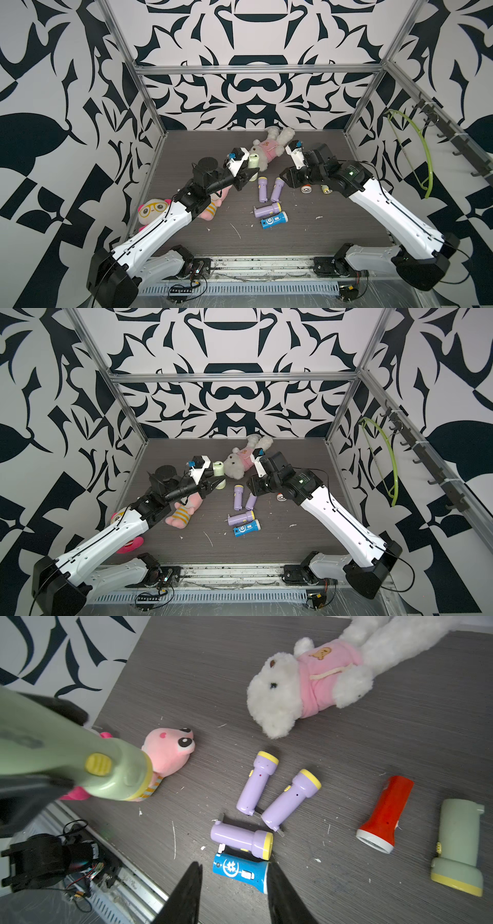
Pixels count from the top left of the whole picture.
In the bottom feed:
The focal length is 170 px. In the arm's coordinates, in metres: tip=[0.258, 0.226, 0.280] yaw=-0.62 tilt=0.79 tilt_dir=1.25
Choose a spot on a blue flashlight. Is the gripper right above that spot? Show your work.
Blue flashlight: at (239, 868)
Going straight down, the gripper lands at: (276, 837)
Gap right in the picture ≈ -0.064 m
Gap up in the picture ≈ -0.050 m
Picture right, in the arm's axes = (cos(yaw), sin(yaw)) = (cos(-0.62), sin(-0.62)) = (0.814, -0.581)
Picture up, in the arm's axes = (-sin(yaw), cos(yaw)) = (0.581, 0.814)
Move = gap right × picture right + gap up × picture up = -0.064 × (0.814, -0.581) + (-0.050) × (0.581, 0.814) = (-0.081, -0.004) m
New position = tip + move = (0.258, 0.226) + (-0.081, -0.004) = (0.177, 0.222) m
Distance to move = √((-0.081)² + (-0.004)²) = 0.081 m
Lined up (within 0.02 m)? 0.081 ≥ 0.02, so no
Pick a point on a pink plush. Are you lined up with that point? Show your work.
Pink plush: at (168, 749)
Going straight down, the gripper lands at: (276, 837)
Gap right in the picture ≈ -0.203 m
Gap up in the picture ≈ 0.162 m
Picture right, in the arm's axes = (cos(yaw), sin(yaw)) = (cos(-0.62), sin(-0.62)) = (0.814, -0.581)
Picture up, in the arm's axes = (-sin(yaw), cos(yaw)) = (0.581, 0.814)
Move = gap right × picture right + gap up × picture up = -0.203 × (0.814, -0.581) + 0.162 × (0.581, 0.814) = (-0.071, 0.250) m
New position = tip + move = (0.258, 0.226) + (-0.071, 0.250) = (0.187, 0.476) m
Distance to move = √((-0.071)² + 0.250²) = 0.260 m
Lined up (within 0.02 m)? 0.260 ≥ 0.02, so no
